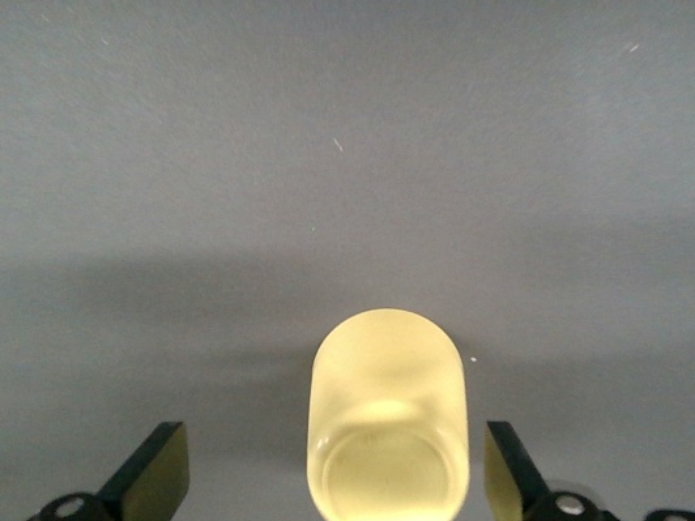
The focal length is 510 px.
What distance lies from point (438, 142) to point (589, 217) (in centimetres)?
8.0

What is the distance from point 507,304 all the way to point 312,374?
0.103 metres

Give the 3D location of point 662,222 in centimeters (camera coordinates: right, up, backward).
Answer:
(14.8, 1.8, -23.3)

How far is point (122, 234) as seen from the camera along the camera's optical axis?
247 mm

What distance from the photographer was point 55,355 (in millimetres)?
262

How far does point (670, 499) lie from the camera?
26.1cm

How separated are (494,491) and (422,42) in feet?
0.597

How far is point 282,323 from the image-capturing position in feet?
0.827

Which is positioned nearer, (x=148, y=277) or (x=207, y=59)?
(x=207, y=59)

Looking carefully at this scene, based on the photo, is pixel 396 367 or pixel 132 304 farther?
pixel 132 304

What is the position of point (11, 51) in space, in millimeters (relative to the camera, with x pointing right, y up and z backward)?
(-154, 96, -233)

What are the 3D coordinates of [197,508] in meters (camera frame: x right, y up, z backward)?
(-0.082, -0.135, -0.275)

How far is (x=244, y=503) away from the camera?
274 millimetres

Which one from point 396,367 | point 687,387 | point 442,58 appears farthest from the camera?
point 687,387

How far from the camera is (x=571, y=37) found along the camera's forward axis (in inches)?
8.63

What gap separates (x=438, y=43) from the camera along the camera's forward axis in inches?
8.77

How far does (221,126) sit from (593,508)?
0.206m

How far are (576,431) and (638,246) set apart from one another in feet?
0.325

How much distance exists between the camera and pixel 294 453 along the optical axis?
266 mm

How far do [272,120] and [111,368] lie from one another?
5.95 inches

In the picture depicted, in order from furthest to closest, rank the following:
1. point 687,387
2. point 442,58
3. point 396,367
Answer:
point 687,387, point 442,58, point 396,367

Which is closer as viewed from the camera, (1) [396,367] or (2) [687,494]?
(1) [396,367]

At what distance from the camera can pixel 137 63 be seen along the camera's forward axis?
0.758ft
